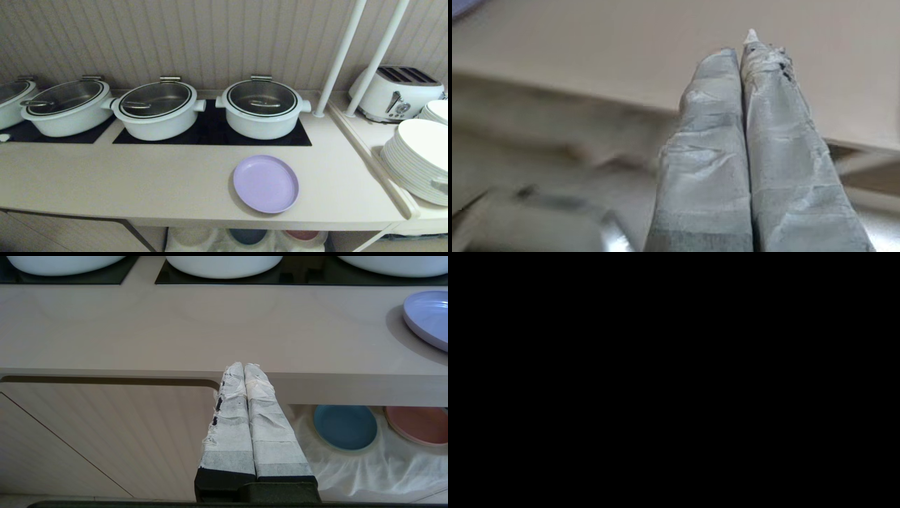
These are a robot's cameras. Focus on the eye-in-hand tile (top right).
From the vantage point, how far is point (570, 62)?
12.80 inches

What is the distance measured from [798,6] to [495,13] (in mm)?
193

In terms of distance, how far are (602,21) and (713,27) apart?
0.070 metres

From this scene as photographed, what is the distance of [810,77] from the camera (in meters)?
0.315

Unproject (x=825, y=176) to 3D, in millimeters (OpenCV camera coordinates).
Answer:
(28, 9, 98)

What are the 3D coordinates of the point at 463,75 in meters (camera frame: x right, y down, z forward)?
(-0.135, -0.032, 0.332)

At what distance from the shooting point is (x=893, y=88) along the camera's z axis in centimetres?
31.3

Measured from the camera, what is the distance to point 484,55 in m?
0.328

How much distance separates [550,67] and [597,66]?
2.9 cm

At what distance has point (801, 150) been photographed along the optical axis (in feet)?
0.335

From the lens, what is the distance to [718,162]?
103 millimetres

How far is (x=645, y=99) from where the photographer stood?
32.0 cm

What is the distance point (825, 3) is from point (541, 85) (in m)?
0.185

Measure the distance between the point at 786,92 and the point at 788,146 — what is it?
16mm

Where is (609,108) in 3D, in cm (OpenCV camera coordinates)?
(-4.2, -1.1, 32.9)

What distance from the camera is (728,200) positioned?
9.5 centimetres

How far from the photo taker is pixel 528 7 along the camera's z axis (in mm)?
331

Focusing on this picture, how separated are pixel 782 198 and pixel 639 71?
0.778 ft
